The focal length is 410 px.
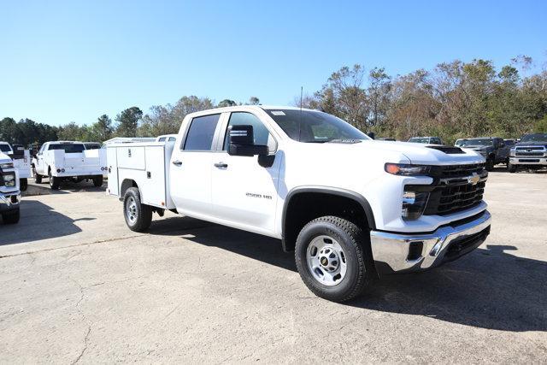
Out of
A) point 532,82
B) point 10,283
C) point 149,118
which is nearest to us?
point 10,283

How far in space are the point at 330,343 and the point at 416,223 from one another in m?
1.22

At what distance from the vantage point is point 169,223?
7984 millimetres

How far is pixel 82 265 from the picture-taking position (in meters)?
5.32

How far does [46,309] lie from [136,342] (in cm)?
126

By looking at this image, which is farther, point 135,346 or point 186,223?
point 186,223

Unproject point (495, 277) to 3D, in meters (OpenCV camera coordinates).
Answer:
(2.52, 1.08, 4.70)

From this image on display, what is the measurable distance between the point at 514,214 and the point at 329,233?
633cm

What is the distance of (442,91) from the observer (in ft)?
149

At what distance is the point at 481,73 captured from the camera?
41500 millimetres

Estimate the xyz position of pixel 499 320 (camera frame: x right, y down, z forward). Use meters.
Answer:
(1.97, 1.20, 3.61)

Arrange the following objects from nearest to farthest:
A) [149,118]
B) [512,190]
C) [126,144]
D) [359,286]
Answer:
[359,286] → [126,144] → [512,190] → [149,118]

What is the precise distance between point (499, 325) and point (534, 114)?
42.4 m

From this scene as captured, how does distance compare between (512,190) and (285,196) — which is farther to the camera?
(512,190)

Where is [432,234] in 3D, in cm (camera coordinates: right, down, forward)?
(137, 45, 356)

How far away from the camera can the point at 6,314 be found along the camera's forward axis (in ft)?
12.7

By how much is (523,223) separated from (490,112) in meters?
37.3

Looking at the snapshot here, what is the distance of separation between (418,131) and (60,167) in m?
38.6

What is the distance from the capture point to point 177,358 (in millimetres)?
3051

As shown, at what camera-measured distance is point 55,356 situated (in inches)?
123

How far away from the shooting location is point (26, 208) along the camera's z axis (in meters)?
10.2

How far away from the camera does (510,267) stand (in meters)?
5.04

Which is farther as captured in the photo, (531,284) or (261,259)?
(261,259)
